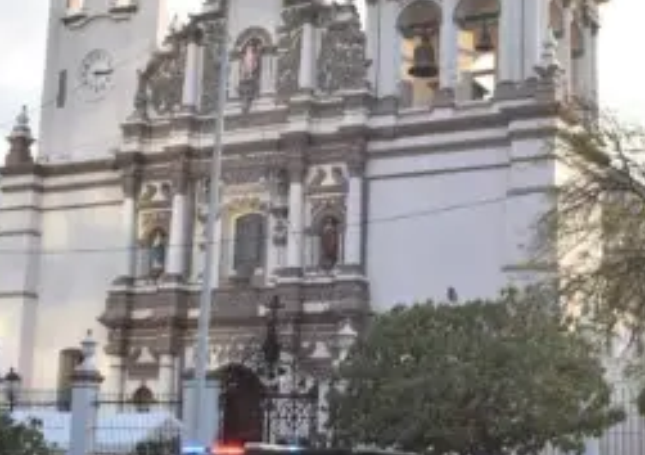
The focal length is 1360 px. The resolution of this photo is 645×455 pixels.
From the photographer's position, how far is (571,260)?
32.3 metres

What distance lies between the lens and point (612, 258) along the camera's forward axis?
27.3 metres

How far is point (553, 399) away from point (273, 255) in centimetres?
2055

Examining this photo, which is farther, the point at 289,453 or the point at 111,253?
the point at 111,253

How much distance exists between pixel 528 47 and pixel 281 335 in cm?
1029

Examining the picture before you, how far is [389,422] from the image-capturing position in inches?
743

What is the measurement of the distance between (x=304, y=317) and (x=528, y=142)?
773cm

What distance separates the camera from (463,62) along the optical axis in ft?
128

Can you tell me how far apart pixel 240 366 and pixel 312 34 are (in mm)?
10101

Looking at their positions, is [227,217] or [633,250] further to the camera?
[227,217]

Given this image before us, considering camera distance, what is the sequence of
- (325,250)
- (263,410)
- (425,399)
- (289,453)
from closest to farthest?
(289,453), (425,399), (263,410), (325,250)

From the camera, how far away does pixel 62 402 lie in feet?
113

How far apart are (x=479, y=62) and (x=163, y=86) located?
10.1 m

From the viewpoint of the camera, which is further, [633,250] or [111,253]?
[111,253]

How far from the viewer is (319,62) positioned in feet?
131

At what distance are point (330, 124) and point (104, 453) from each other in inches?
524

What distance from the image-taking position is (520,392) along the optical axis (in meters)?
18.4

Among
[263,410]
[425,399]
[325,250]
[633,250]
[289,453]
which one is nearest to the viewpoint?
[289,453]

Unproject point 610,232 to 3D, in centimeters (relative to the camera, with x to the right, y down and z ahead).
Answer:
(577, 10, 2723)

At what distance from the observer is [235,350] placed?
38612mm

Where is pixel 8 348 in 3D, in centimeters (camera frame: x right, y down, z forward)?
(-973, 374, 4256)

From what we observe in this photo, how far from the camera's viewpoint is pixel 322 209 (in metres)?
38.8

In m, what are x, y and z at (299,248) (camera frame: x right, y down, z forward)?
(-0.65, 0.58, 38.56)
